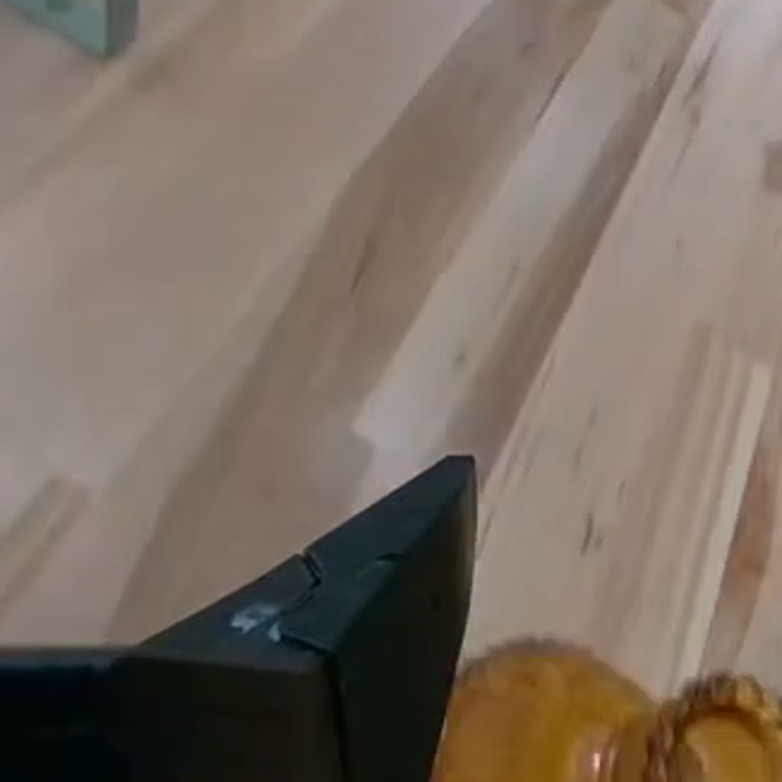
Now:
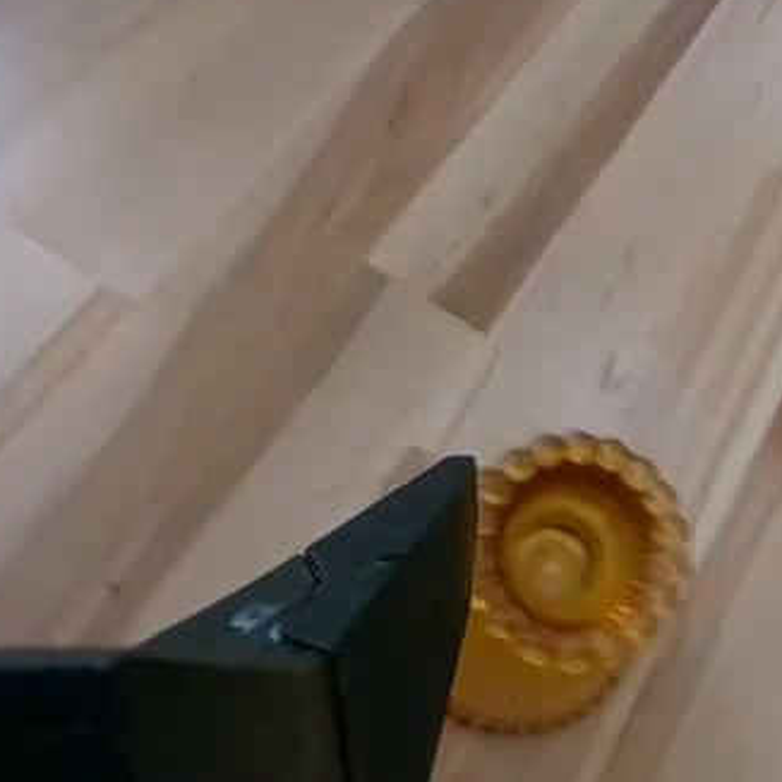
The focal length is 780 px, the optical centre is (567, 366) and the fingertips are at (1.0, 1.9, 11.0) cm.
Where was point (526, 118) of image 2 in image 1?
[487, 275]
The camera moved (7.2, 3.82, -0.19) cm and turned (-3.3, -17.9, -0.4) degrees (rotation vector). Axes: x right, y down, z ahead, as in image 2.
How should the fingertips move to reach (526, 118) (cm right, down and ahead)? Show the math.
Same point in image 1: (487, 275)
Lens distortion: small
Corrected for the turn = (487, 275) rotated by (3.3, 17.9, 0.4) degrees = (735, 227)
Parallax in x = 735 - 526 = 209 px
Pixels from centre = 735 - 567 = 168 px
Depth = (focal length * move right - pixels from centre * move ahead) / parallax = (780 * 7.2 - 168 * (-0.19)) / 209 = (5616 - (-31.92)) / 209 = 5647.92 / 209 = 27.0 cm
Right of the camera = (x - centre x) * depth / focal length = (526 - 567) * 27.0 / 780 = -1.4 cm
Down from the camera = (y - centre y) * depth / focal length = (118 - 366) * 27.0 / 780 = -8.6 cm
Offset = (right, down, depth) - fingertips = (-1.4, -8.6, 27.0) - (1.0, 1.9, 11.0) = (-2.4, -10.5, 16.0) cm
Between the fingers? no
